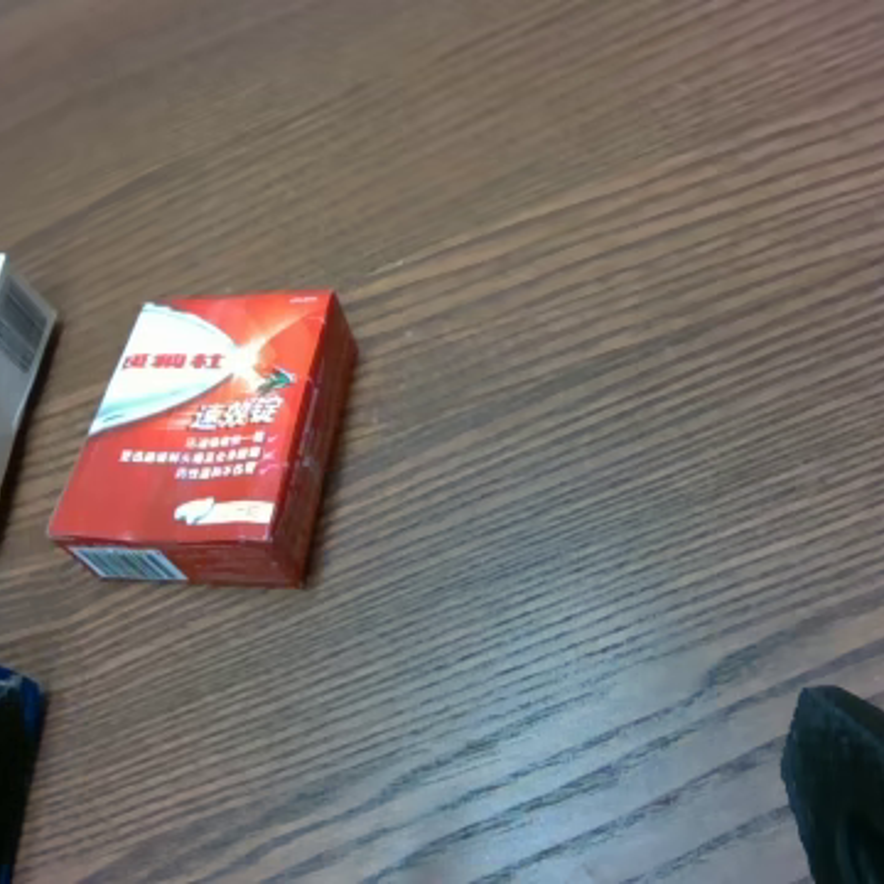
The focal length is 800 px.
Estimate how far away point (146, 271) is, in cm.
32.6
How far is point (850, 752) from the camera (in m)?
0.080
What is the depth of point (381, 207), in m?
0.306
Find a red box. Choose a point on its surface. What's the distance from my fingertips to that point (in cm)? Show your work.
Where the fingertips would meet: at (394, 731), depth ≈ 9.5 cm
Red box: at (192, 492), depth ≈ 21.8 cm
Ahead = object depth - fingertip depth = 21.8 - 9.5 = 12.3 cm
Right of the fingertips ≈ -5.5 cm
Down from the fingertips ≈ -2.0 cm
Straight-line distance = √(ahead² + right² + down²) = √(12.3² + (-5.5)² + (-2.0)²) = 13.6 cm
